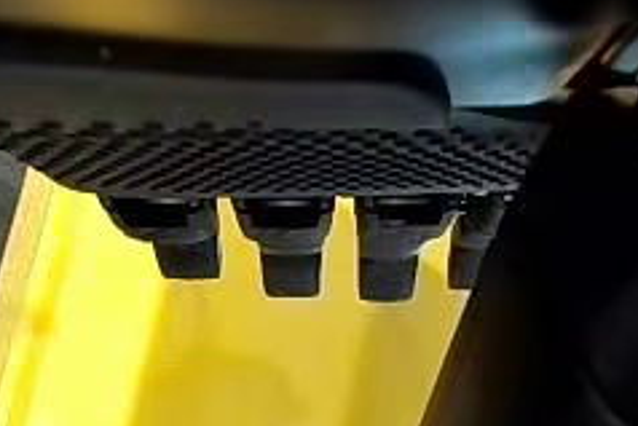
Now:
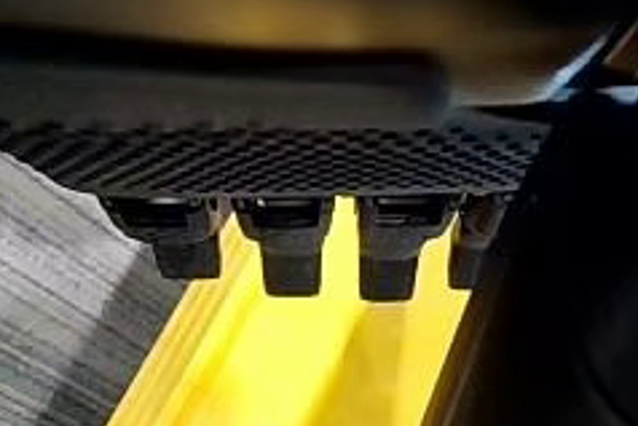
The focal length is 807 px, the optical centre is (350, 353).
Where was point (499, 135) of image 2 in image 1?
on the gripper
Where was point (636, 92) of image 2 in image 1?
on the gripper
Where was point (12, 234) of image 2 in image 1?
out of view
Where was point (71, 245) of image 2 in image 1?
out of view
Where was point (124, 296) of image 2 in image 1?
hidden
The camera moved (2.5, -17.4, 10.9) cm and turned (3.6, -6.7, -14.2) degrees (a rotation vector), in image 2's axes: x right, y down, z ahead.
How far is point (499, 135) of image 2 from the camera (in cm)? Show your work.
Same point in image 1: it moves with the camera, so can't triangulate
Estimated depth ≈ 7.5 cm
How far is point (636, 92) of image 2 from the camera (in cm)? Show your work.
Same point in image 1: it moves with the camera, so can't triangulate
Estimated depth ≈ 5.6 cm
